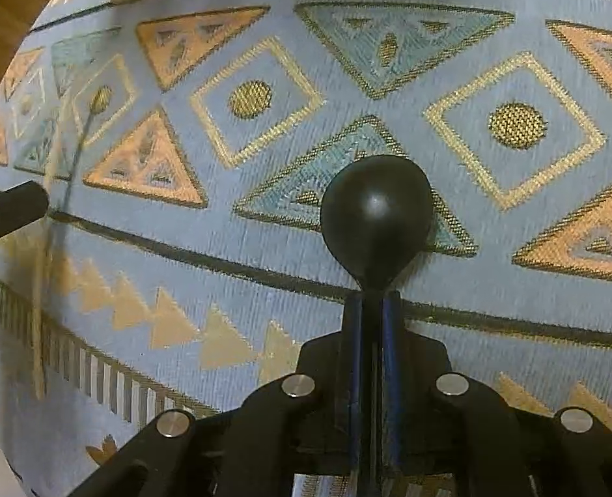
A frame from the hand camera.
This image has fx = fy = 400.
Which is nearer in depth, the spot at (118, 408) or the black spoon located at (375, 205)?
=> black spoon located at (375, 205)
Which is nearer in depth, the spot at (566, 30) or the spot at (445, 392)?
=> spot at (445, 392)
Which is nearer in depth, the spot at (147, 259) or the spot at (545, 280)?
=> spot at (545, 280)
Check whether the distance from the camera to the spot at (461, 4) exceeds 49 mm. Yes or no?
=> Yes.
